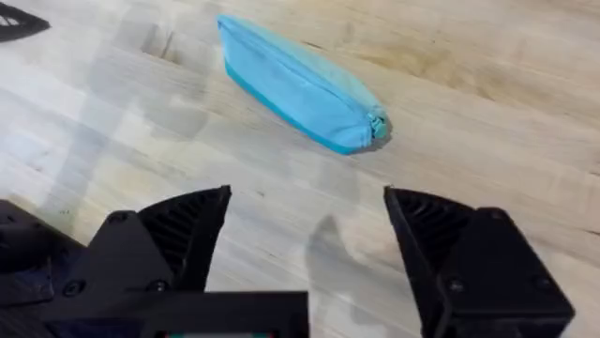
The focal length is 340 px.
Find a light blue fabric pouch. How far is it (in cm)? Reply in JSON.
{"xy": [309, 90], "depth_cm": 36.9}
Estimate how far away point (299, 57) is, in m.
0.369
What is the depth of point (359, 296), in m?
0.395
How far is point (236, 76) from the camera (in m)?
0.454
